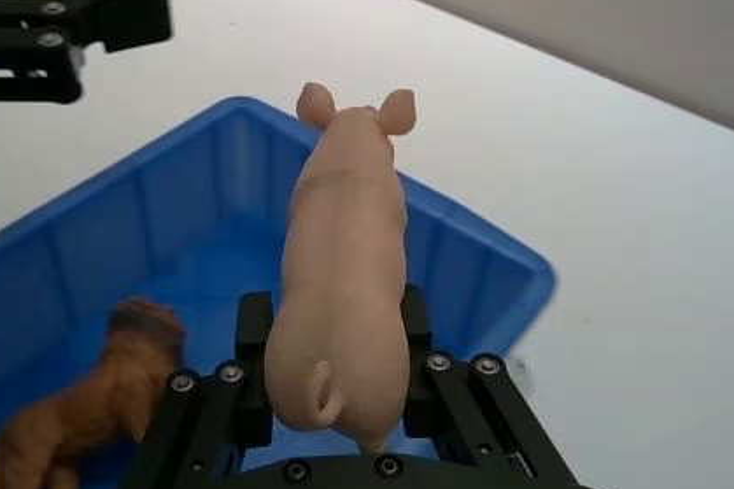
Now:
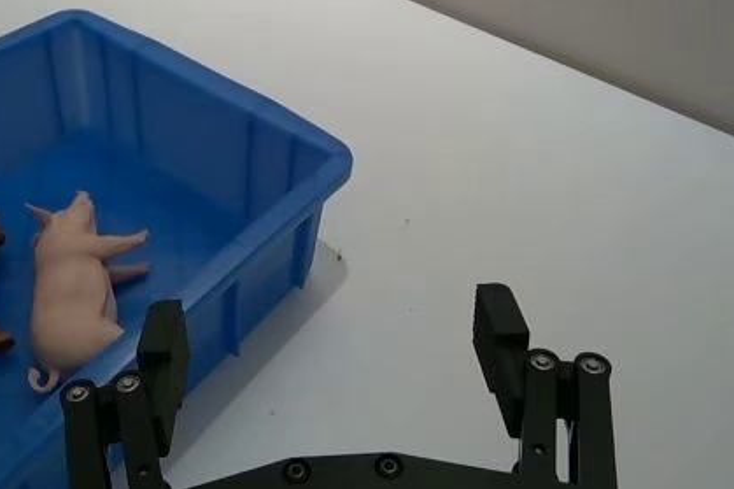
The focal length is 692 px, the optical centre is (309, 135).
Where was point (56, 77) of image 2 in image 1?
[221, 165]
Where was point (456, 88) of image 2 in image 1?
[624, 161]
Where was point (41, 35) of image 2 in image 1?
[208, 127]
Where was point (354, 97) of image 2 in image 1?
[515, 172]
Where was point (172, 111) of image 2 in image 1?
hidden
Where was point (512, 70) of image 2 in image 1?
[684, 139]
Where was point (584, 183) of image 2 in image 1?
out of view
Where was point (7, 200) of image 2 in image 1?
[175, 294]
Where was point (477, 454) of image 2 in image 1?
out of view
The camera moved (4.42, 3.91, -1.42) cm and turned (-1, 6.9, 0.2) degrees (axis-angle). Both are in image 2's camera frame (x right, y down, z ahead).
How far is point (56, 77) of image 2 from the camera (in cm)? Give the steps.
In image 1: (221, 165)
Lens distortion: small
Without the rotation = (221, 165) rotated by (1, -6.9, -0.2) degrees = (135, 154)
Disparity in x = 135 − 56 = 79 px
Pixels from centre = 135 − 309 = -174 px
Depth = (focal length × move right − pixels from centre × move ahead) / disparity = (692 × 4.42 − (-174) × (-1.42)) / 79 = (3058.64 − 247.08) / 79 = 2811.56 / 79 = 35.6 cm
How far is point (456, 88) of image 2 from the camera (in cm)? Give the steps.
In image 1: (624, 161)
Lens distortion: small
Without the rotation = (624, 161) rotated by (1, -6.9, -0.2) degrees = (528, 147)
Disparity in x = 528 − 456 = 72 px
Pixels from centre = 528 − 309 = 219 px
Depth = (focal length × move right − pixels from centre × move ahead) / disparity = (692 × 4.42 − 219 × (-1.42)) / 72 = (3058.64 − (-310.98)) / 72 = 3369.62 / 72 = 46.8 cm
